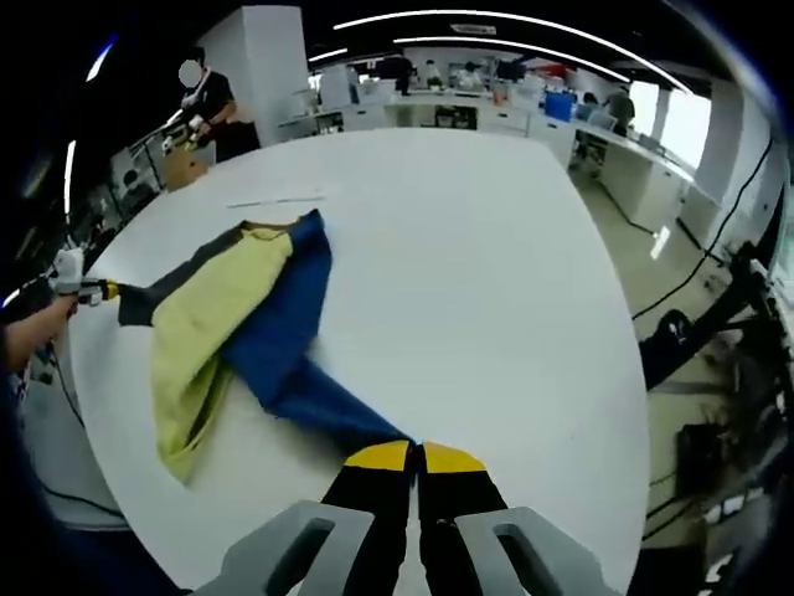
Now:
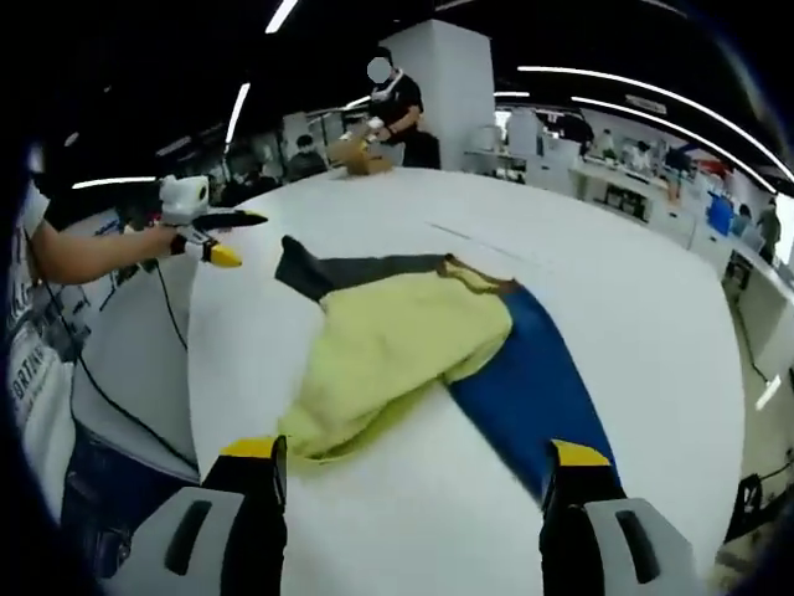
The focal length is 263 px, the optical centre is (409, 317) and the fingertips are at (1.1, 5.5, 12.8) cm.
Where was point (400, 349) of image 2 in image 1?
[207, 322]
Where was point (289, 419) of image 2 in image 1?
[159, 431]
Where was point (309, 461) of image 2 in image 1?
[180, 456]
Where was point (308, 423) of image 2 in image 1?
[168, 423]
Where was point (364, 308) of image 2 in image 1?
[179, 306]
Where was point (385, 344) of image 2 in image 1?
[196, 325]
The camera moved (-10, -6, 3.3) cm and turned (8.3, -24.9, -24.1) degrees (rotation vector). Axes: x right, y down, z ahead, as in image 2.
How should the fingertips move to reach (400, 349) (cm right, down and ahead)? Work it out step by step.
In image 1: (207, 322)
Lens distortion: too large to triangulate
Estimated depth ≈ 25.6 cm
Right of the camera = (x - centre x) × depth / focal length = (400 - 409) × 25.6 / 263 = -0.9 cm
Down from the camera = (y - centre y) × depth / focal length = (349 - 317) × 25.6 / 263 = 3.1 cm
From the fingertips = (right, down, depth) - fingertips = (-0.9, 3.1, 25.6) - (1.1, 5.5, 12.8) = (-2.0, -2.4, 12.8) cm
Between the fingers? no
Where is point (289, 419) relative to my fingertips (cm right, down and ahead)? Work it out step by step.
In image 1: (159, 431)
Lens distortion: too large to triangulate
Estimated depth ≈ 21.8 cm
Right of the camera ≈ -11.3 cm
Down from the camera ≈ 9.6 cm
From the fingertips = (right, down, depth) - fingertips = (-11.3, 9.6, 21.8) - (1.1, 5.5, 12.8) = (-12.4, 4.1, 9.0) cm
Between the fingers? no
